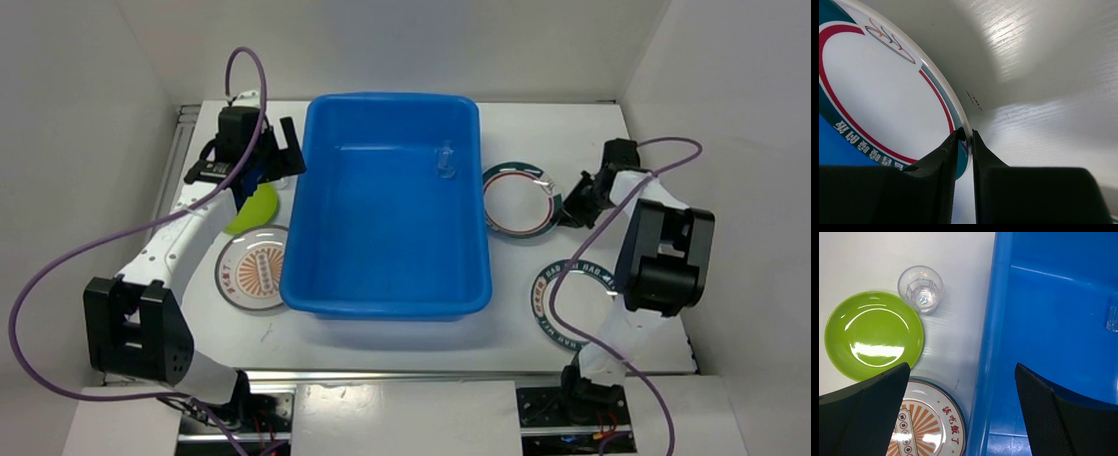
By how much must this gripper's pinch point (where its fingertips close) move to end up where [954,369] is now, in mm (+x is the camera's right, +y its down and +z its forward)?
(-19, 26, 182)

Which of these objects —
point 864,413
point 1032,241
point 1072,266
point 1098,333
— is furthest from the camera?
point 1098,333

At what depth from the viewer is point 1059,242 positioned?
288mm

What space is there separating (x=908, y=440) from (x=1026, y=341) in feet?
0.91

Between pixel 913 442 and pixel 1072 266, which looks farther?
pixel 1072 266

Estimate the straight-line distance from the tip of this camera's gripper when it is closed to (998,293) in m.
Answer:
0.10

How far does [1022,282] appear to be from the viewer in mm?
356

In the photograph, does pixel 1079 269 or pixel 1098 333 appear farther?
pixel 1098 333

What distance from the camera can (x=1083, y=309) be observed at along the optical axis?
377 mm

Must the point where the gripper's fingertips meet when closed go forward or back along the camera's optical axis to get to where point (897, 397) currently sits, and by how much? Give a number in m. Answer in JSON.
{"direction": "back", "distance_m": 0.027}

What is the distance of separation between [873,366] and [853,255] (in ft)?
0.63

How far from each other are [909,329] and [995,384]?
0.603 ft

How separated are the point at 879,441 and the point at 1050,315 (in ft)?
1.18

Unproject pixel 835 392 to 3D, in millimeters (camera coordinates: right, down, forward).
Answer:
(-58, 21, 79)

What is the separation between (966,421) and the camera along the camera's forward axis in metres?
0.33

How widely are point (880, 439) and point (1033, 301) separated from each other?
0.34 metres

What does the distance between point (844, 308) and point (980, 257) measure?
9.99 inches

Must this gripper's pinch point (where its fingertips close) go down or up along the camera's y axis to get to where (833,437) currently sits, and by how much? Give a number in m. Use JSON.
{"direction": "down", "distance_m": 0.017}

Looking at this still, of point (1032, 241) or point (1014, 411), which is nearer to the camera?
point (1032, 241)

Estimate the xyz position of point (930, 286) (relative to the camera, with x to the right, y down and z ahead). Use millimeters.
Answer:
(-65, -100, 309)

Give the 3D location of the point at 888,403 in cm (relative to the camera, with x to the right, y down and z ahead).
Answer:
(-4.8, 3.5, 10.9)

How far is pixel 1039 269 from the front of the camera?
35.5 cm

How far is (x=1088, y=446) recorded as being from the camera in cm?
6.1

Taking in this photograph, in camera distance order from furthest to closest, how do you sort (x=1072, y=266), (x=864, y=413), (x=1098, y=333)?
(x=1098, y=333)
(x=1072, y=266)
(x=864, y=413)

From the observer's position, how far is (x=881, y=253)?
0.32 m

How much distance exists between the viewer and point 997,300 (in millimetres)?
199

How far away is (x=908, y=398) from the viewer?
31.0 centimetres
